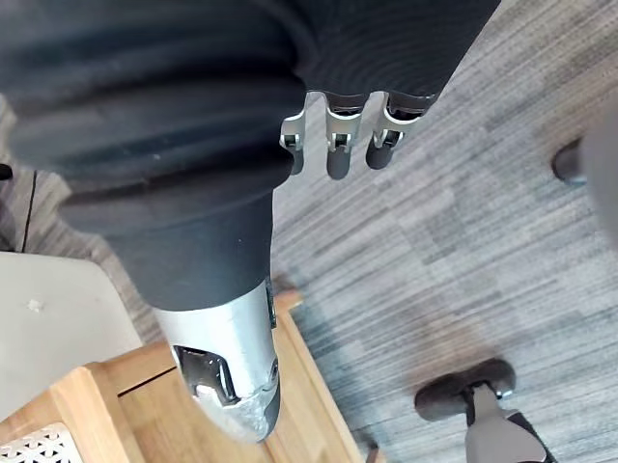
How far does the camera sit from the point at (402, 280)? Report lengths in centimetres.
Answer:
60.4 cm
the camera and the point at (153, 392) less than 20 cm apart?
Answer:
no
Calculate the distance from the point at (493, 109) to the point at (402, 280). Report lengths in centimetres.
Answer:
35.5 cm
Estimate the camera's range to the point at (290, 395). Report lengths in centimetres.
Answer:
48.3 cm
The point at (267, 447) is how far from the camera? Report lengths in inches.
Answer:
15.3 in
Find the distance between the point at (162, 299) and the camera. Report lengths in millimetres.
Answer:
73 mm
